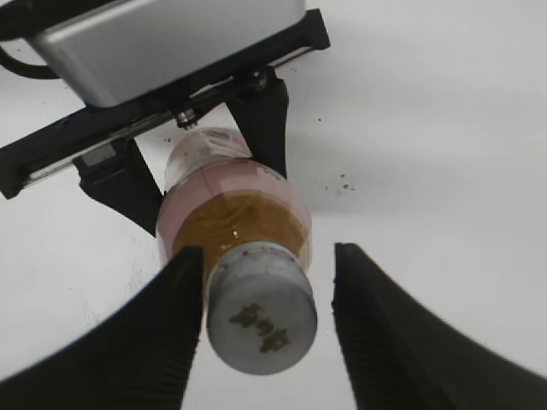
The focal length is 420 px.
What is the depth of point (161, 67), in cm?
10.8
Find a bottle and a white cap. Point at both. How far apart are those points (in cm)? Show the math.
Bottle: at (228, 205), depth ≈ 14.4 cm
White cap: at (262, 315), depth ≈ 10.8 cm
Difference across the image ≈ 3.0 cm
Depth difference = 14.4 − 10.8 = 3.6 cm
Total distance = √(difference across the image² + depth difference²) = √(3.0² + 3.6²) = 4.7 cm
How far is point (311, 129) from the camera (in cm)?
32.7
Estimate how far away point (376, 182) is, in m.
0.347
